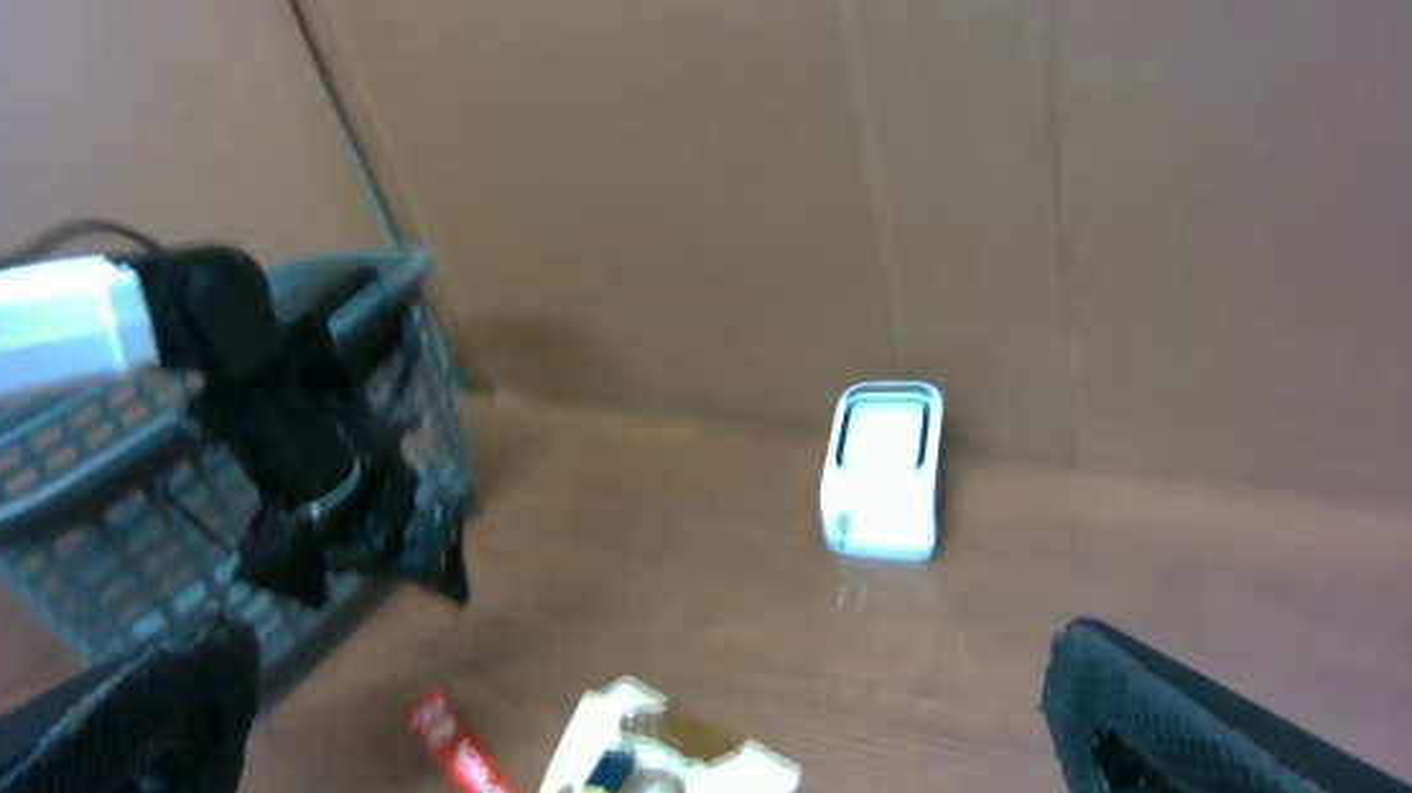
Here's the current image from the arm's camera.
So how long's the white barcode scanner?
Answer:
151 millimeters
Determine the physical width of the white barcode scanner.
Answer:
91 millimeters
